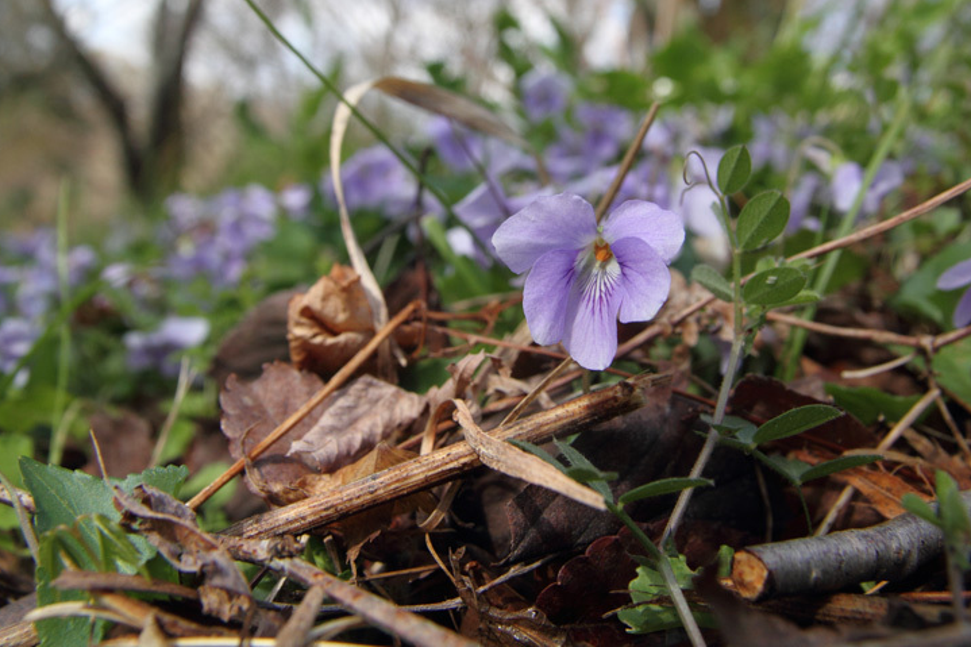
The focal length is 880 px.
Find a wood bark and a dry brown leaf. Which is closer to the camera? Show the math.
Wood bark: pixel (897, 539), depth ≈ 9.7 cm
Dry brown leaf: pixel (264, 419), depth ≈ 12.4 cm
Comparison: 9.7 < 12.4
Closer: wood bark
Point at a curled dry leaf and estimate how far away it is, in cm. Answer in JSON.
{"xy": [188, 549], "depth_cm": 9.7}
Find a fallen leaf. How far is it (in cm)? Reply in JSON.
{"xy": [521, 462], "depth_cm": 9.5}
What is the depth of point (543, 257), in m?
0.103
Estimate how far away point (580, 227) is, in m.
0.104
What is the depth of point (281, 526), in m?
0.102
